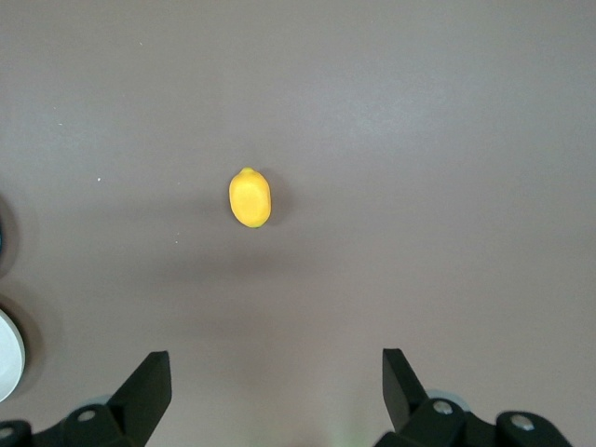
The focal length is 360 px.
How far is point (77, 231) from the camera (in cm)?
60.4
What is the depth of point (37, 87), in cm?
55.7
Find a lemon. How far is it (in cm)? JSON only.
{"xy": [249, 186], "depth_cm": 52.2}
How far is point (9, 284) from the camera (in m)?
0.629
